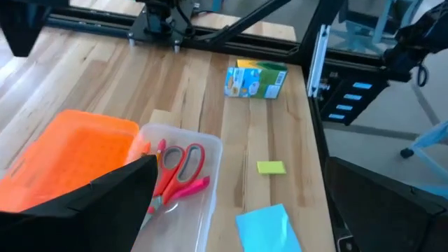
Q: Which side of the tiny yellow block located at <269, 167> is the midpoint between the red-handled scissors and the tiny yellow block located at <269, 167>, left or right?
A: left
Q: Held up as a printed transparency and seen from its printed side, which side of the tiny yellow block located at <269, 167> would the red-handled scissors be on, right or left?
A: left
